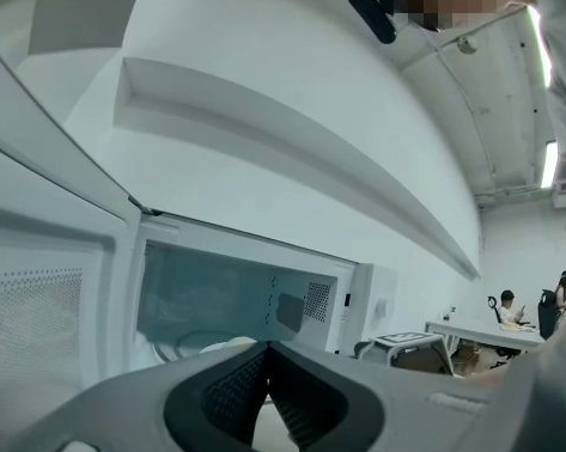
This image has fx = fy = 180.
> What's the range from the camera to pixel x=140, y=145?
~17.8 in.
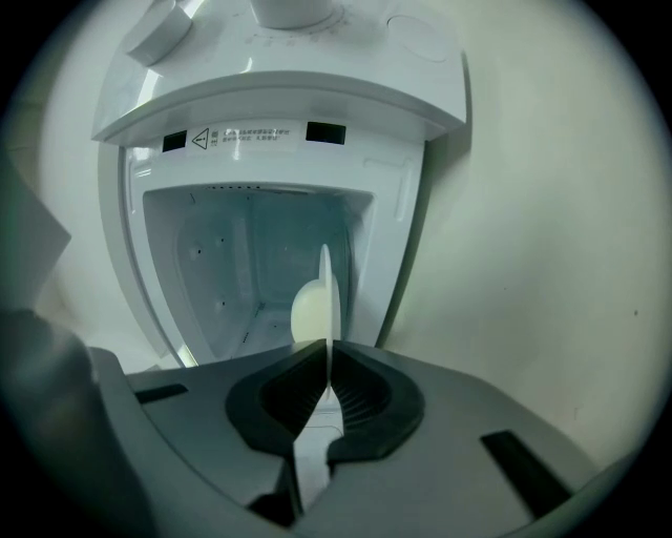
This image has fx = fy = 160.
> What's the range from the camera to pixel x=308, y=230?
~13.8 in.
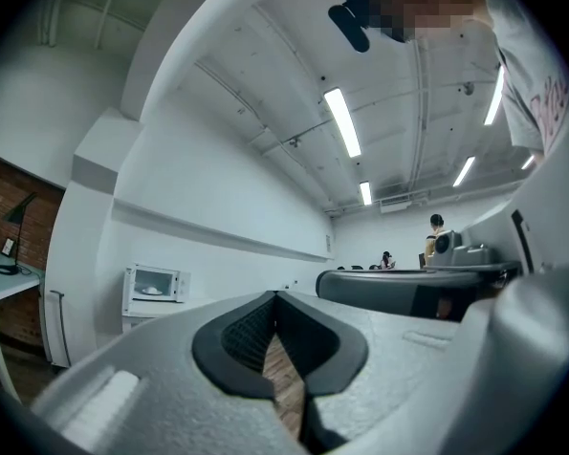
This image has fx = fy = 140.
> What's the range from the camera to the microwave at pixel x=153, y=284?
~31.3 in.
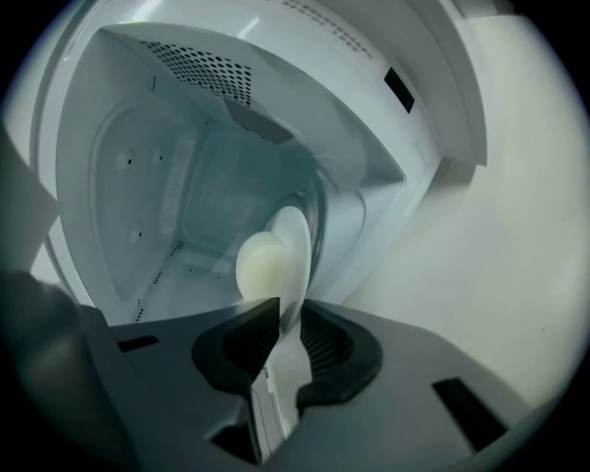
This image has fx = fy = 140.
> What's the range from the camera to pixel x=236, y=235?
~13.1 in.
